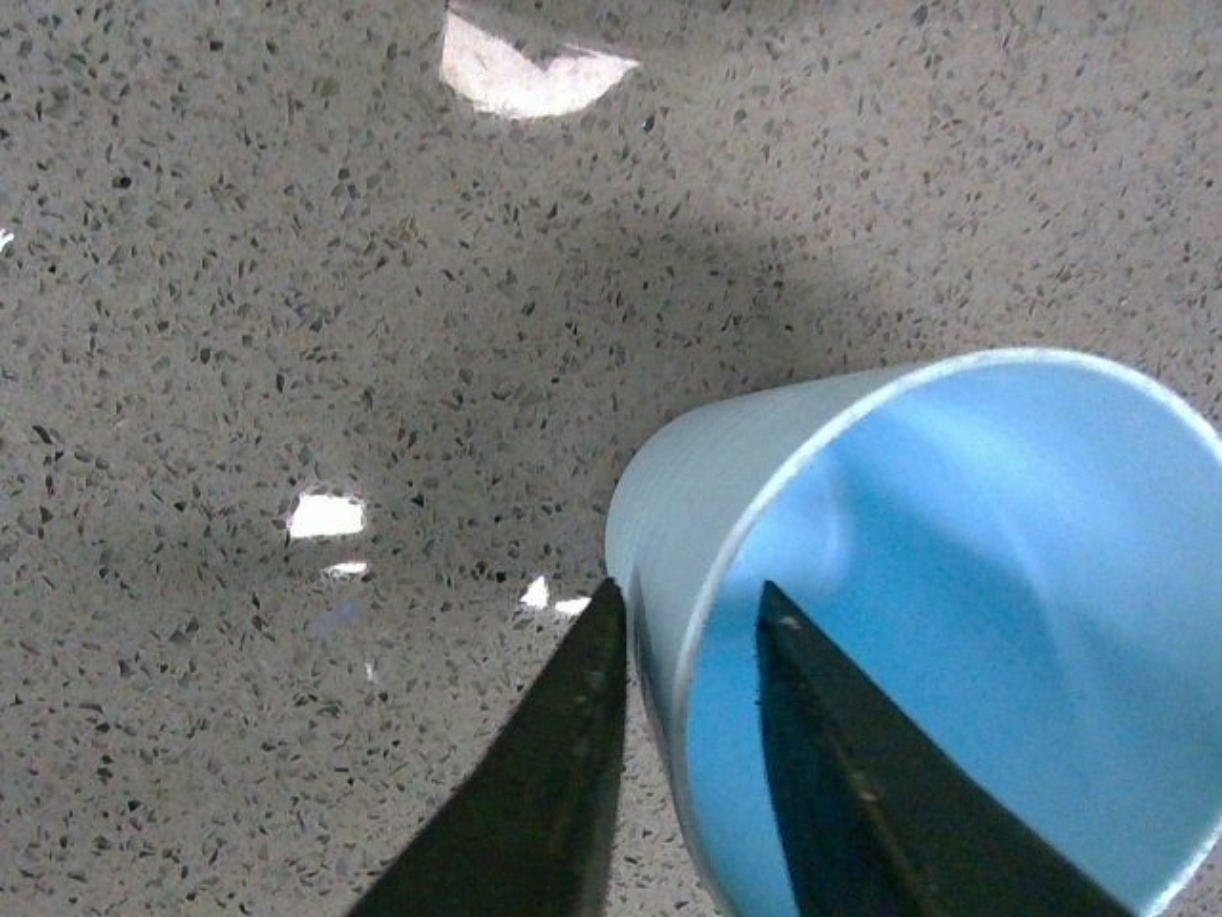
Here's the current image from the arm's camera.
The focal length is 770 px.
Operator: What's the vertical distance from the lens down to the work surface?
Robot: The camera is at 151 mm.
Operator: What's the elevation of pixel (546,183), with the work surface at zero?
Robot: It's 0 mm up.
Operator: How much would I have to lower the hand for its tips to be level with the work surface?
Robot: I'd estimate 57 mm.
